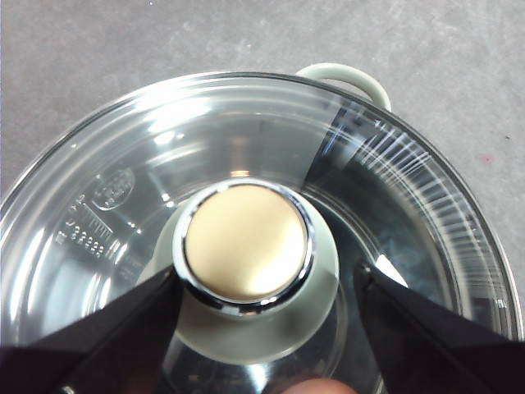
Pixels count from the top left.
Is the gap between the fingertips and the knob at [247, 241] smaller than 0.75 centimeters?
No.
